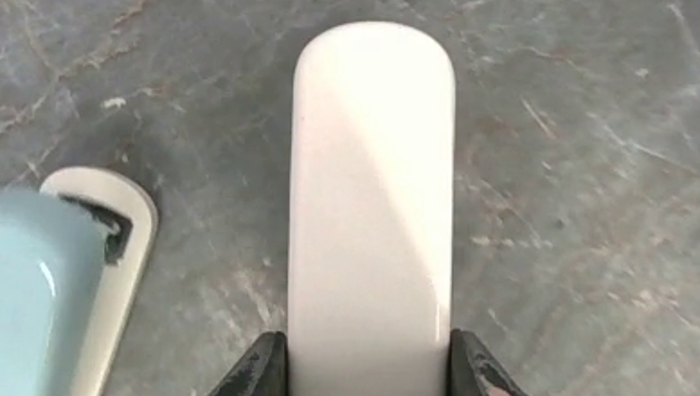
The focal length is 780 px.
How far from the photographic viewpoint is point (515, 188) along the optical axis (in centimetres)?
19.7

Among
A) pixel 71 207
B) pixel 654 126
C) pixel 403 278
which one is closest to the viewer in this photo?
pixel 403 278

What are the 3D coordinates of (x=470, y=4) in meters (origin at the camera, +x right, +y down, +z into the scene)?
(0.030, -0.047, 0.193)

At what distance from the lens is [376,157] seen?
0.128 m

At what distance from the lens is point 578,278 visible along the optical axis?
0.199 meters

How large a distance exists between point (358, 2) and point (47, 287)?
9.9cm

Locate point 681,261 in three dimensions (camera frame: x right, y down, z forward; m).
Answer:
(0.086, 0.017, 0.198)

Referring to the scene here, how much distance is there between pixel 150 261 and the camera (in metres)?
0.203

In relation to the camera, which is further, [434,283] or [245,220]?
[245,220]

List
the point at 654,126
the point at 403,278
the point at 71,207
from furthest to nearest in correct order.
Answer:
the point at 654,126 → the point at 71,207 → the point at 403,278

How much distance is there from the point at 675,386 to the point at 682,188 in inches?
2.08

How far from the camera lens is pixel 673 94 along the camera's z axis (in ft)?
0.634

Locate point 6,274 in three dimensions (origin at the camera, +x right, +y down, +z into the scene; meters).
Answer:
(-0.065, 0.015, 0.149)

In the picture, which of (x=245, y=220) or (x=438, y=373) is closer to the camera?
(x=438, y=373)

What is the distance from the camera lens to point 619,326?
0.656 ft

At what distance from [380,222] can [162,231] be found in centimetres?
9.2

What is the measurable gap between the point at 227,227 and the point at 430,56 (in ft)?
0.296

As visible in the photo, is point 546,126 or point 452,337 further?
point 546,126

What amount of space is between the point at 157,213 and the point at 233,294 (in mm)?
28

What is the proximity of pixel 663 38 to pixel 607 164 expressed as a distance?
0.110ft

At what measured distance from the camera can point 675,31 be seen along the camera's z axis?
19.2 cm

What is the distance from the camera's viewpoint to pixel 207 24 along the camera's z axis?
196 millimetres

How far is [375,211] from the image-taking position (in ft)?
0.419
